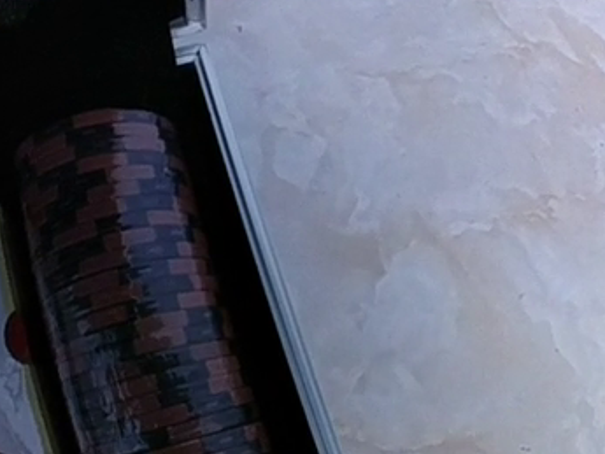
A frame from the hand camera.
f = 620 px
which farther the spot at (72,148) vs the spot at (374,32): the spot at (374,32)
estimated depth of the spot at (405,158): 18 centimeters
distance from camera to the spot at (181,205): 13 centimeters
